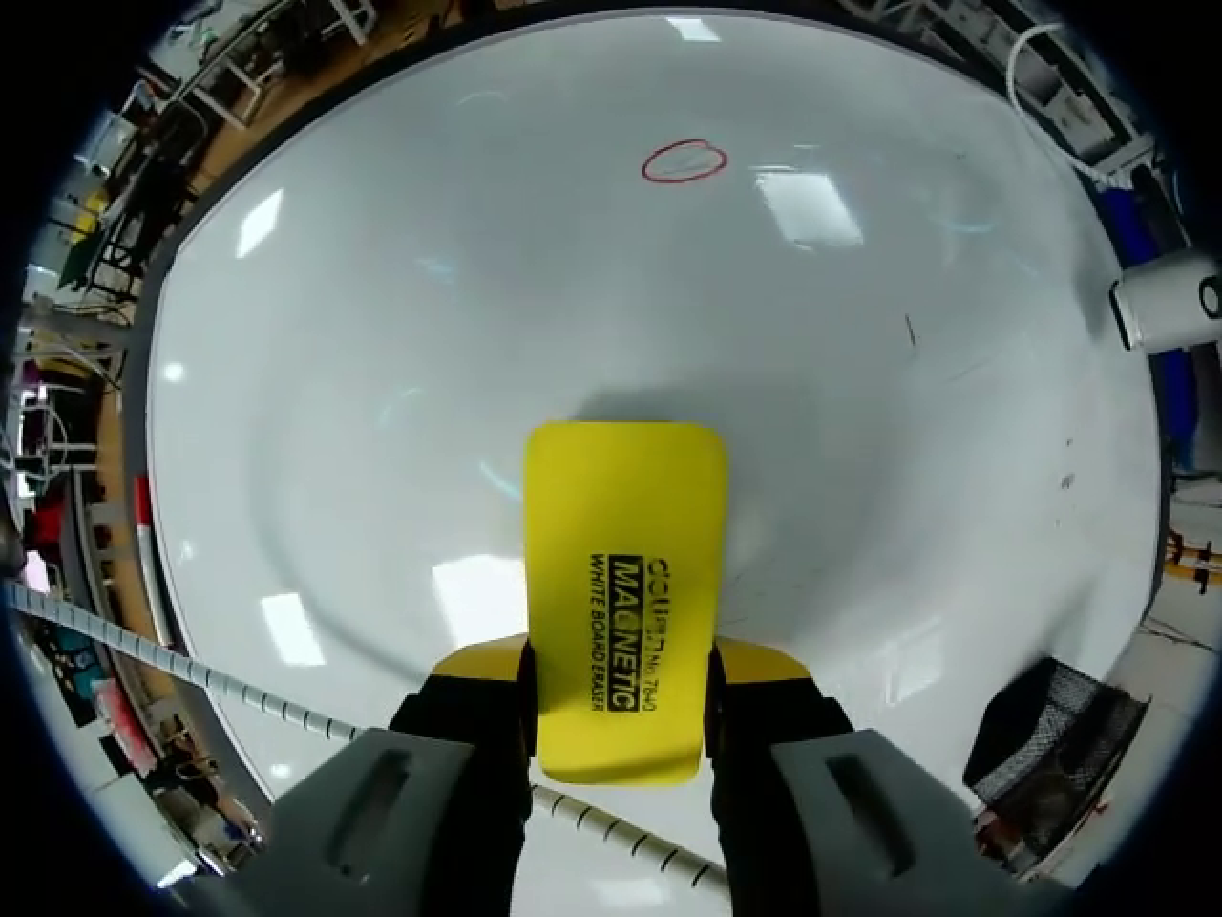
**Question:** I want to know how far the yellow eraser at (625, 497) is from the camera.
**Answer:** ~98 mm.

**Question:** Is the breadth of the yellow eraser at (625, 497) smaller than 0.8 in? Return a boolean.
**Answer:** False

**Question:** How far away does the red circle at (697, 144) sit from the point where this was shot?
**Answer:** ~118 mm.

